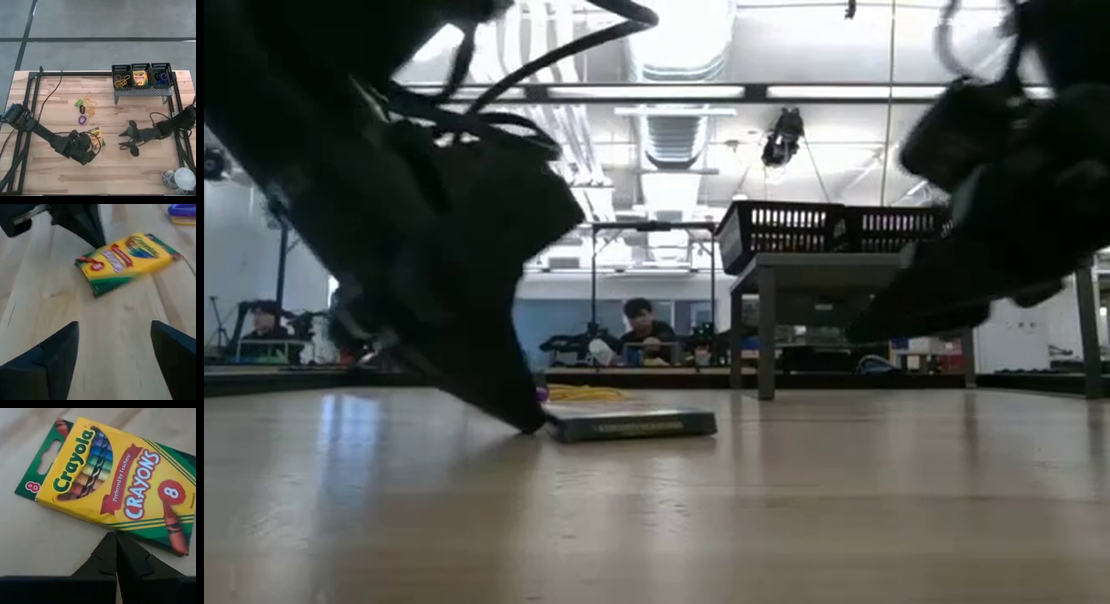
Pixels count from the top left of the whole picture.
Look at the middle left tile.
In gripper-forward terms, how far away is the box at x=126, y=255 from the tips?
129 mm.
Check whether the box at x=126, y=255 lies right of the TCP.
Yes.
